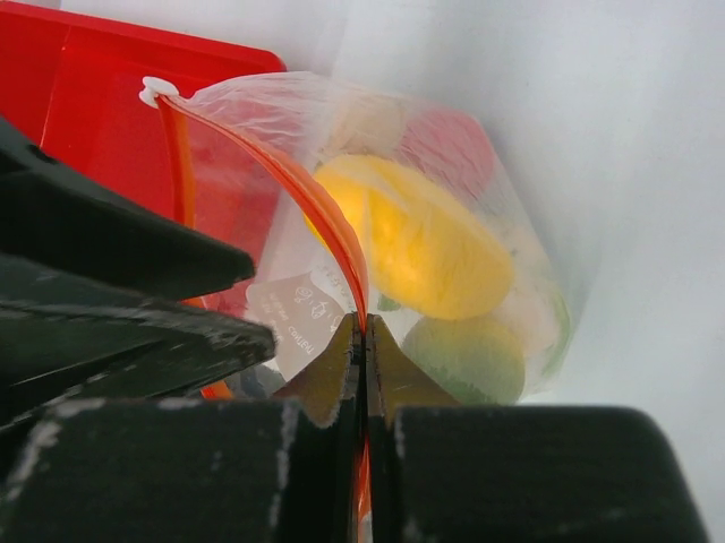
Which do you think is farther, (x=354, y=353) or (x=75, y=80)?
(x=75, y=80)

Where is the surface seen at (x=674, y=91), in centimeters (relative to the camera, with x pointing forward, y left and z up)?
(32.1, -22.2, 12.7)

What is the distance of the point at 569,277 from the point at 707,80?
166mm

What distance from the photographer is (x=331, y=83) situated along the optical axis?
0.43m

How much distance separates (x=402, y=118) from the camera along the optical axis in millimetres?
401

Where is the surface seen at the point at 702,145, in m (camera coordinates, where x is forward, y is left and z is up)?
(0.313, -0.237, 0.086)

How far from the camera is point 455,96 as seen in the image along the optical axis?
1.264ft

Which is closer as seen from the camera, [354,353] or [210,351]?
[354,353]

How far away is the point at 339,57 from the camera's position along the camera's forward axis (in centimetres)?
43.2

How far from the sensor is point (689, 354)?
313 mm

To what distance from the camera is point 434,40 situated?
394mm

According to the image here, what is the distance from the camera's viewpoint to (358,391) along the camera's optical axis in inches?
3.53

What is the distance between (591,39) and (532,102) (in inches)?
2.39

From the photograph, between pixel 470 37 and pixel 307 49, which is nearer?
pixel 470 37

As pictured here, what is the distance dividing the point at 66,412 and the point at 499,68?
0.40 meters

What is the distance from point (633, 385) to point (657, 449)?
0.35 m

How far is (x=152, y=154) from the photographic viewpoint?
1.761 ft
